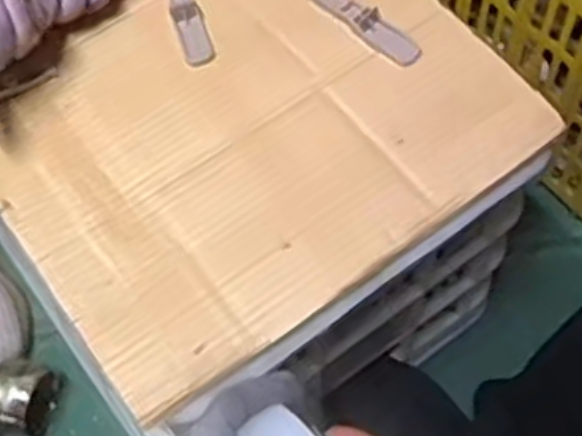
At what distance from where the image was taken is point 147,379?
1.721 ft

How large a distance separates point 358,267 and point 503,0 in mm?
334

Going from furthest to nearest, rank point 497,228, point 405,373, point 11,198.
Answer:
1. point 405,373
2. point 497,228
3. point 11,198

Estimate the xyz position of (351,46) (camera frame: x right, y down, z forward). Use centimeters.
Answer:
(4.5, -12.5, 63.9)

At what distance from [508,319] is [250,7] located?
1.294 ft

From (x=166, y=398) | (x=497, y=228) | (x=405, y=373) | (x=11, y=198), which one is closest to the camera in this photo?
(x=166, y=398)

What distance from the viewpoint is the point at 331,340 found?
628mm

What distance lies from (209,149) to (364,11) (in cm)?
15.6

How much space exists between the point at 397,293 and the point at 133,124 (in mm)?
227

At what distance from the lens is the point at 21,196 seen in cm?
58.4

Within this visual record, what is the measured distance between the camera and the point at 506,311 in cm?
84.9

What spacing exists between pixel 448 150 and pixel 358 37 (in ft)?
0.379

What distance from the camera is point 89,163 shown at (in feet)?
1.967

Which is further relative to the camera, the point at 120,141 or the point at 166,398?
the point at 120,141

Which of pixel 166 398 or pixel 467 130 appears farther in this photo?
pixel 467 130

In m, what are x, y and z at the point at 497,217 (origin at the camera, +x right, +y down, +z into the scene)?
(0.162, -0.001, 0.693)

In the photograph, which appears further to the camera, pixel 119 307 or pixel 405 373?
pixel 405 373

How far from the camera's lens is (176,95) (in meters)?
0.626

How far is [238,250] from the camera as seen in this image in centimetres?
56.4

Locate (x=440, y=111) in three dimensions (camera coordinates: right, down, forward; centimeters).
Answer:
(10.4, -7.4, 60.8)

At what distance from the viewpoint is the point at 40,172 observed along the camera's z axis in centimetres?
59.5

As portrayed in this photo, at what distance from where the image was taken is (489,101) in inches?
23.94

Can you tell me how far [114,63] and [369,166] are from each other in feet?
0.661
